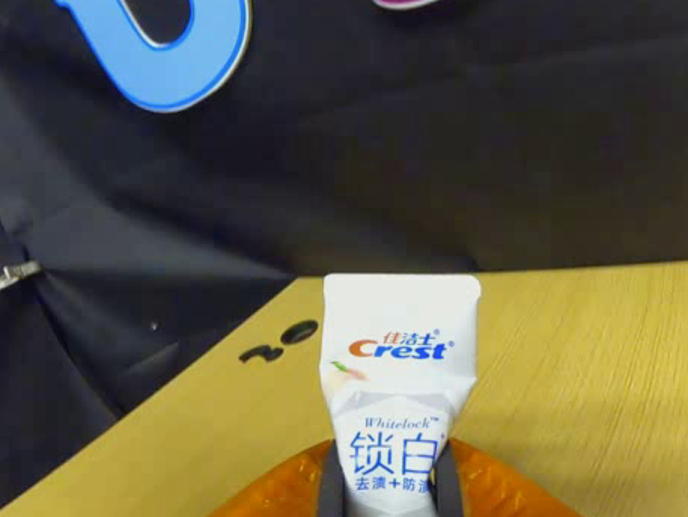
> Could you estimate how much farther pixel (x=273, y=392) is from the camera than pixel (x=577, y=73)? Roughly is fine.
176 millimetres
> Tell me the distance from the camera to pixel (x=614, y=42). Roughly is fine.
269 millimetres
> Which is farther out, pixel (x=241, y=223) or pixel (x=502, y=458)?
Pixel (x=241, y=223)
> What's the range from the camera to pixel (x=301, y=210)? Roughly is fine.
552 millimetres
> How far does pixel (x=273, y=392) sit from pixel (x=241, y=223)? Roughly is fine.
256 millimetres
